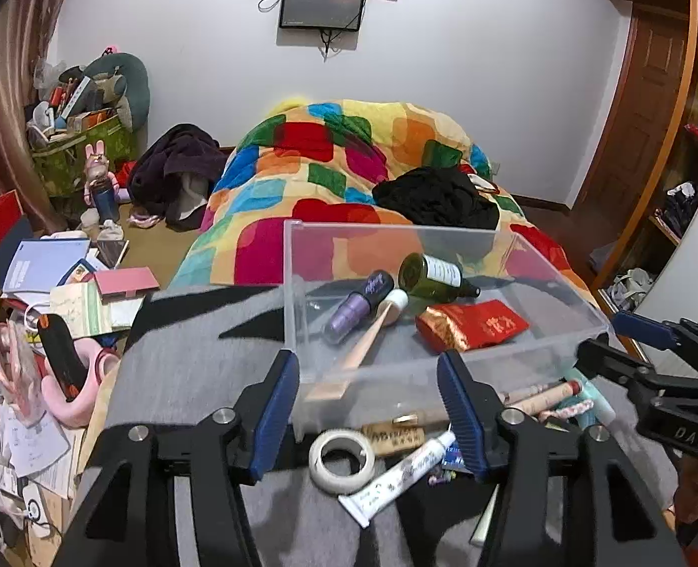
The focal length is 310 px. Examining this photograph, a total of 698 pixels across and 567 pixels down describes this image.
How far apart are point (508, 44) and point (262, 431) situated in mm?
2074

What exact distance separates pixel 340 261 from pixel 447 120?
84.5 centimetres

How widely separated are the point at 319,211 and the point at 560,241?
6.411 ft

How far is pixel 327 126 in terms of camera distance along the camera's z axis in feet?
2.510

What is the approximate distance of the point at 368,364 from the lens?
243 mm

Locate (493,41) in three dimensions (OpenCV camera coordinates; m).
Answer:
(0.802, -1.399, 1.213)

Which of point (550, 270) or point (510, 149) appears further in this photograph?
point (510, 149)

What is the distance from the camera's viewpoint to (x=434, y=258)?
309 mm

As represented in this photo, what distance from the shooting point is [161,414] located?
0.174m

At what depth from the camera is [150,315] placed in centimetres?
25.1

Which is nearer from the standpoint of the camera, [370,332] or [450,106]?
[370,332]

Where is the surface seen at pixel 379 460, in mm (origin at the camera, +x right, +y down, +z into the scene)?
(18, 117, 177)

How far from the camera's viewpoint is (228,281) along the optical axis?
410 mm

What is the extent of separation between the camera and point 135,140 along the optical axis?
128.5cm

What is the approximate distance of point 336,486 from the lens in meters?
0.143

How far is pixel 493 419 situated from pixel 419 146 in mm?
897

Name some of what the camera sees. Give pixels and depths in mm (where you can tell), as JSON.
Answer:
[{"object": "colourful quilt", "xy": [328, 166], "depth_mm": 733}, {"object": "clear plastic box", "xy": [560, 295]}, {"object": "green bottle", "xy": [432, 276], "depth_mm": 272}, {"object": "white tube", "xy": [394, 478], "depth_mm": 156}, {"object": "purple tube", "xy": [357, 303], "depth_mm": 263}, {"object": "beige tube", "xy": [371, 334], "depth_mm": 233}]

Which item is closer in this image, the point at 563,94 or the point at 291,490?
the point at 291,490
